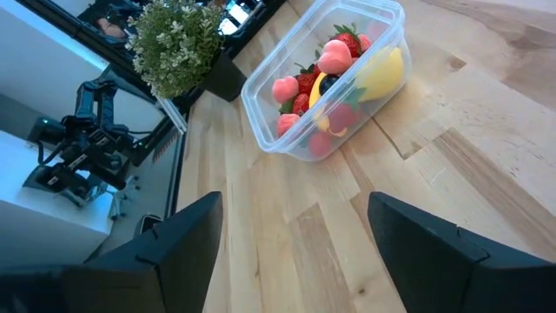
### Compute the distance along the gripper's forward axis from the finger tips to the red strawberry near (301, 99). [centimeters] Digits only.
24.2

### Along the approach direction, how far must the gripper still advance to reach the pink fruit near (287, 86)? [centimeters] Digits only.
25.9

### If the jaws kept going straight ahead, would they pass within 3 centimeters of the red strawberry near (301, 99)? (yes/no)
yes

